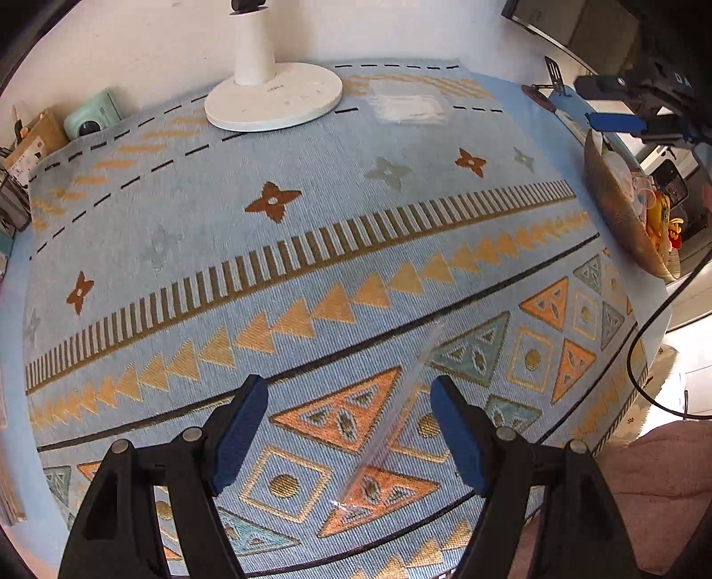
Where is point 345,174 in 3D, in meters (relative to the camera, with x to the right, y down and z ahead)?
(-0.003, -0.110, 0.210)

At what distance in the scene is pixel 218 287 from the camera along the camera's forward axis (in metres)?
0.171

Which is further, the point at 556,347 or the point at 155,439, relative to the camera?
the point at 556,347

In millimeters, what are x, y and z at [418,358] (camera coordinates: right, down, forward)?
(45, 33, 171)

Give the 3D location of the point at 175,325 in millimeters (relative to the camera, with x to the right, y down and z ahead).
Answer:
(-119, 13, 161)

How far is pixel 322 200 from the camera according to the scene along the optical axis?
0.200 m

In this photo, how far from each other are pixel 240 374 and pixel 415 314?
0.120m

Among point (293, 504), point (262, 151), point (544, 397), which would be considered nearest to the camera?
point (293, 504)

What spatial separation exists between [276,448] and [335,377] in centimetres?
5.8

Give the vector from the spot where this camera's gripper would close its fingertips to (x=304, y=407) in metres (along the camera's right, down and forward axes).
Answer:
(-0.026, 0.026, 0.025)

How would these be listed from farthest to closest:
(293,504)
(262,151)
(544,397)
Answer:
(262,151)
(544,397)
(293,504)

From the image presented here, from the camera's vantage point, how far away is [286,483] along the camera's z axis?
140mm

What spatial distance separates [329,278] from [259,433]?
0.361 ft

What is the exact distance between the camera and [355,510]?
138mm

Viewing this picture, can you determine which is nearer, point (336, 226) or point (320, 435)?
point (320, 435)

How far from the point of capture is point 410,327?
177 mm

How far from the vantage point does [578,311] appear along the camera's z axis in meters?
0.197

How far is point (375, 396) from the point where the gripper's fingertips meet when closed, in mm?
41

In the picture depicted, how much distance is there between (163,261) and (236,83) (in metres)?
0.236

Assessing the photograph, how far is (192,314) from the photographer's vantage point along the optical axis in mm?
165

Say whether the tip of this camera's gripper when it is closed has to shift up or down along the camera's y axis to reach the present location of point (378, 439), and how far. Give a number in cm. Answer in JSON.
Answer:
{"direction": "down", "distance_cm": 4.7}

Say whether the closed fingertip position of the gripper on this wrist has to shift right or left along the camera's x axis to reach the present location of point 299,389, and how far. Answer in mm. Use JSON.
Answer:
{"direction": "left", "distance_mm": 30}

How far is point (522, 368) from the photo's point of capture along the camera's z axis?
0.176m

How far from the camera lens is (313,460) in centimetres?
14.6

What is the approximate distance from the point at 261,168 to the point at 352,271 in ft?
0.404

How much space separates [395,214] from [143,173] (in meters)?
0.256
